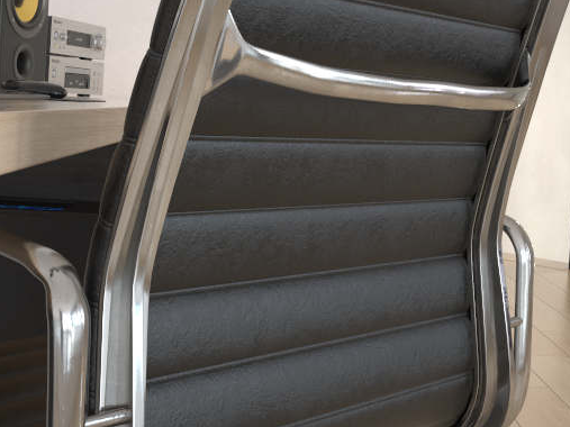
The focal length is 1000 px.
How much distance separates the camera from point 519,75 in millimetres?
932

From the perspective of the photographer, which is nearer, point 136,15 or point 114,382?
point 114,382

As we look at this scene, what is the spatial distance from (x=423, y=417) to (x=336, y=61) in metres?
0.38

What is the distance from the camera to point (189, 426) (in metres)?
0.74

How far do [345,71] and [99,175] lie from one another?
5.17 feet

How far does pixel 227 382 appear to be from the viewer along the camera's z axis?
0.77m

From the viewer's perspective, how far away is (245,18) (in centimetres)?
68

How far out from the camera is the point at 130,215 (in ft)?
2.17

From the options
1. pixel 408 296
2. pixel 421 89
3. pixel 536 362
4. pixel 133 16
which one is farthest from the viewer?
pixel 536 362

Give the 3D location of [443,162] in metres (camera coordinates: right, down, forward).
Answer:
(0.15, -0.05, 0.92)

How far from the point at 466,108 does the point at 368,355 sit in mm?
238

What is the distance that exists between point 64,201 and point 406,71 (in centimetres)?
146

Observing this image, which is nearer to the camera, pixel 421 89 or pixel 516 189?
pixel 421 89

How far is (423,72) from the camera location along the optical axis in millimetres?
847

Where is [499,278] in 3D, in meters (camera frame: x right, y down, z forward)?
(0.22, 0.06, 1.00)

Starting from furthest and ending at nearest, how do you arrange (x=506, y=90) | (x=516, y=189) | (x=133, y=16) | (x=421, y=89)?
(x=516, y=189) → (x=133, y=16) → (x=506, y=90) → (x=421, y=89)

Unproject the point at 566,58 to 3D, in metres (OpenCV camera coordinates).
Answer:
(1.94, -1.07, 6.73)

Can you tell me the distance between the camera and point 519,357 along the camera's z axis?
40.7 inches

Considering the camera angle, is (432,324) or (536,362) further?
(536,362)

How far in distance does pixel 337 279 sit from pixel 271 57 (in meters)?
0.26

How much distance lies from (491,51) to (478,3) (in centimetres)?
6

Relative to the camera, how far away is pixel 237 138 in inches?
28.6

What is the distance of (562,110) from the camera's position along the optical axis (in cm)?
678
